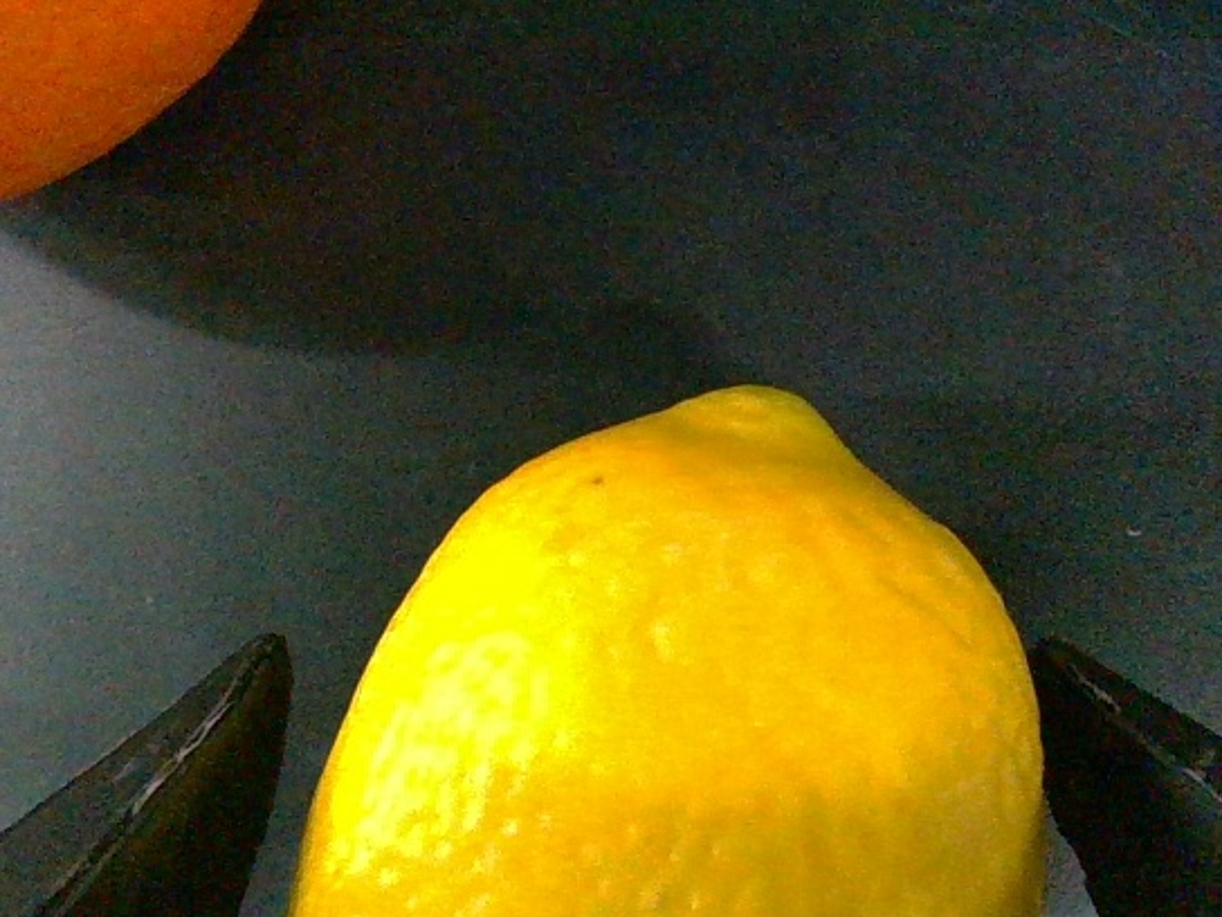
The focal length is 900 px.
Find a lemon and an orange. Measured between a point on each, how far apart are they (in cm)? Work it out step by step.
Lemon: at (677, 706), depth ≈ 6.3 cm
Orange: at (39, 34), depth ≈ 8.0 cm
Difference in the image plane ≈ 7.9 cm
Depth difference = 8.0 - 6.3 = 1.7 cm
Distance = √(difference in the image plane² + depth difference²) = √(7.9² + 1.7²) = 8.1 cm
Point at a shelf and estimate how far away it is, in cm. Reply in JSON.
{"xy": [868, 214], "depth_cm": 12.1}
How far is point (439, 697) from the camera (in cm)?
6.7
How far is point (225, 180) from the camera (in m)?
0.13
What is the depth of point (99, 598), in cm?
12.3
